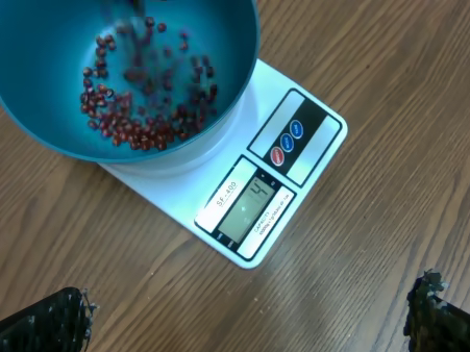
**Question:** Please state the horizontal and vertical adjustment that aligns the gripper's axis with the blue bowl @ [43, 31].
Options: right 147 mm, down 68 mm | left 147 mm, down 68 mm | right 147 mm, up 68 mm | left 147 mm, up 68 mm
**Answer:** left 147 mm, up 68 mm

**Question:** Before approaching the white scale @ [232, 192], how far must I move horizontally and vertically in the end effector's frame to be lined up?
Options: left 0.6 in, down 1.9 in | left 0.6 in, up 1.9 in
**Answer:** left 0.6 in, down 1.9 in

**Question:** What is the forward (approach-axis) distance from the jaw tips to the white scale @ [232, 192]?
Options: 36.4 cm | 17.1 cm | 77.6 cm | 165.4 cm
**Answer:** 17.1 cm

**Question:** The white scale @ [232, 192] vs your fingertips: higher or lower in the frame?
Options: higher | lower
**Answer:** higher

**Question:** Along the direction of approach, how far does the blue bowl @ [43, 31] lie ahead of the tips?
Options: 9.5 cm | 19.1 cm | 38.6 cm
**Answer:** 19.1 cm

